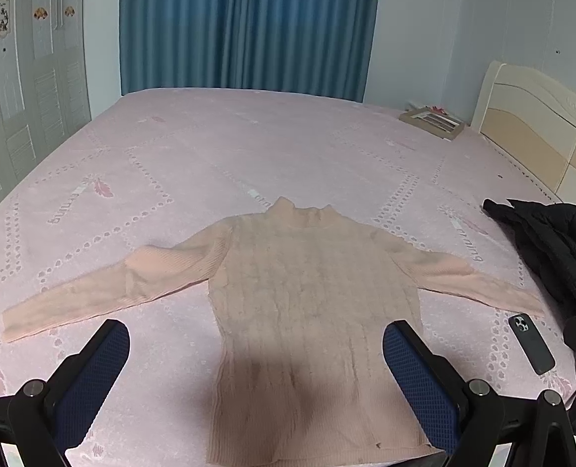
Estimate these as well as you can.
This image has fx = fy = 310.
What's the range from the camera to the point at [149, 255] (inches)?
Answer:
approx. 20.1 inches
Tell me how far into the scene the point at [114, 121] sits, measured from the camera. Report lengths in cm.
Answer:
approx. 105.5 centimeters
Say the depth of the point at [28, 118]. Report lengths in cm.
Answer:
approx. 128.4 centimeters
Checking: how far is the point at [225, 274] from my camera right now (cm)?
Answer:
approx. 50.1 centimeters
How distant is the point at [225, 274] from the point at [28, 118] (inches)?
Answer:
approx. 72.9 inches
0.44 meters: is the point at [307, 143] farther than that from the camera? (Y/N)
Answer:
Y
